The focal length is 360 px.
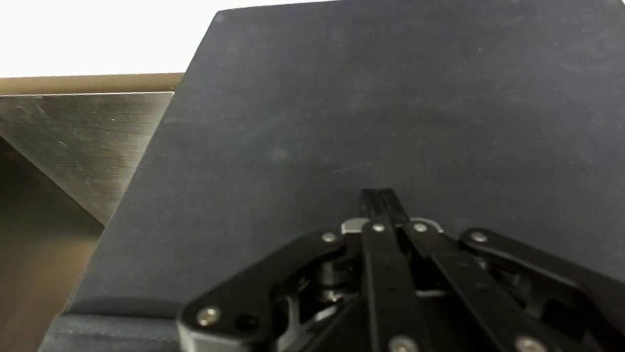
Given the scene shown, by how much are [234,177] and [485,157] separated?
0.137m

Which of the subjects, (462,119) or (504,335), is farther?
(462,119)

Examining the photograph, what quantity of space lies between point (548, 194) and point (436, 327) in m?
0.123

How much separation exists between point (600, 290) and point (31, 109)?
0.584 metres

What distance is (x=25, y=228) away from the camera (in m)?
0.598

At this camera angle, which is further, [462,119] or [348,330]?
[462,119]

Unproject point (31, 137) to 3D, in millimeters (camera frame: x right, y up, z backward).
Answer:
(-401, 56, -507)

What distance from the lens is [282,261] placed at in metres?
0.106

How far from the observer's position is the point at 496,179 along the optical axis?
0.590 feet

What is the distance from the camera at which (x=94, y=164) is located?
1.798 ft

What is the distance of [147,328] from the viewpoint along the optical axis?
153 mm

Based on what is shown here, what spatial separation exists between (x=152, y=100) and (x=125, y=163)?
16.2cm

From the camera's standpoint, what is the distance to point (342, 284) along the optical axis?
4.87 inches

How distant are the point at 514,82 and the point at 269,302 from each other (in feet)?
0.667

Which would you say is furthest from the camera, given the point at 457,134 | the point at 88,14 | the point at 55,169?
the point at 55,169

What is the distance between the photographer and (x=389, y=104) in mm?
221

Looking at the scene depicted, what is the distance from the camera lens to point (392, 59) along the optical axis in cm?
24.5

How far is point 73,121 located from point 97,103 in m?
0.062

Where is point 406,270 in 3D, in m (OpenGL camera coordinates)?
(0.024, -0.025, -0.096)

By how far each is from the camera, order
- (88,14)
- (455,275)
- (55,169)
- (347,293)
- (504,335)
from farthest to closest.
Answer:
(55,169), (88,14), (347,293), (455,275), (504,335)

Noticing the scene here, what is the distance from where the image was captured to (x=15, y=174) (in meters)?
0.568

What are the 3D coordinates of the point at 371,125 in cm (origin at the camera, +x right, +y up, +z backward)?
(3.4, 3.1, -21.3)

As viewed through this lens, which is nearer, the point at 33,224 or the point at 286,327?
the point at 286,327
